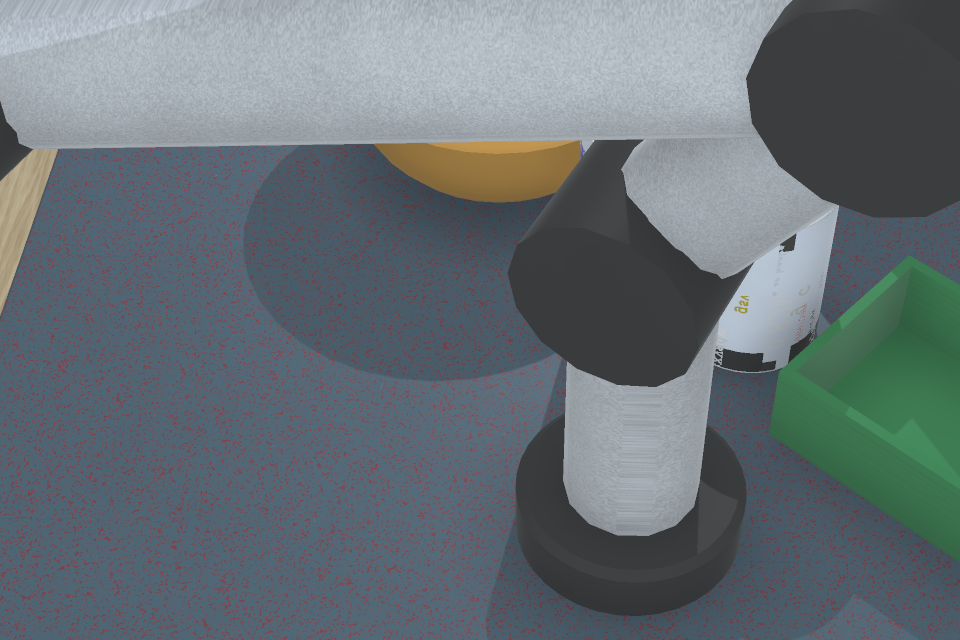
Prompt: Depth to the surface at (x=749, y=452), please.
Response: 92.2 centimetres

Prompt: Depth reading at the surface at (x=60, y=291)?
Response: 100.4 centimetres

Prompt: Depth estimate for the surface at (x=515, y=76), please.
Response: 63.1 centimetres

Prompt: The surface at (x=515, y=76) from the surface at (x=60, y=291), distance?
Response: 44.8 centimetres

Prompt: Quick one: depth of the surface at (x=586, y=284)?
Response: 71.6 centimetres

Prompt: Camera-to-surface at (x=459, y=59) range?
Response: 63.6 centimetres

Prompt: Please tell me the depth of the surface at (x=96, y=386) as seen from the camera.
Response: 95.7 centimetres

